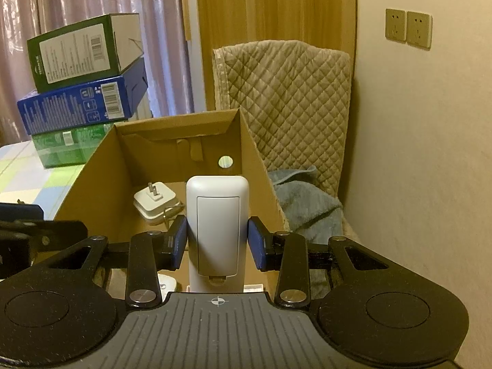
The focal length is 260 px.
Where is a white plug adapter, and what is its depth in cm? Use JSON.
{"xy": [154, 199], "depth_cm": 38.2}
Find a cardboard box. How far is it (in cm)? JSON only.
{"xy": [91, 49], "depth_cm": 41.7}
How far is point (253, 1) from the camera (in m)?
0.592
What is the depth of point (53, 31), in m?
0.383
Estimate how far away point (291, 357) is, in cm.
3.7
